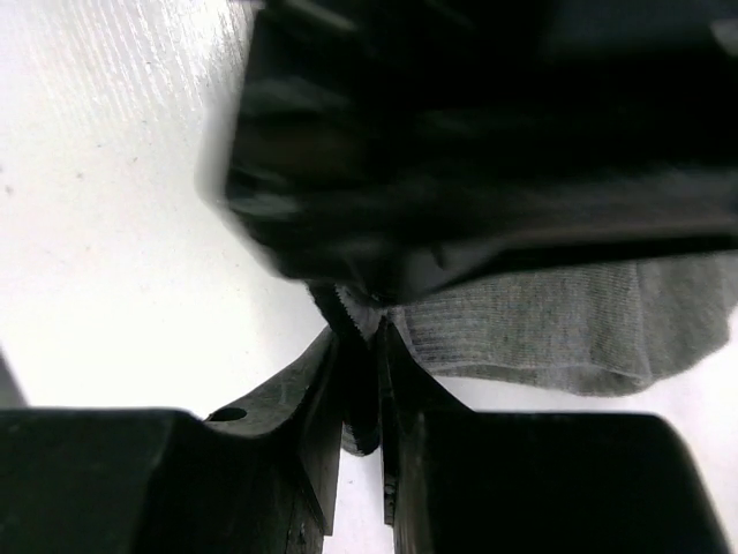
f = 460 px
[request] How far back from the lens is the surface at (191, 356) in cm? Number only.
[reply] 17.4
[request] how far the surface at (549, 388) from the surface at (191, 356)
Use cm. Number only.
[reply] 13.2
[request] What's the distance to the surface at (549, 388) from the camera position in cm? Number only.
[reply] 15.4
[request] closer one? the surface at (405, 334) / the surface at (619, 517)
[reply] surface at (619, 517)
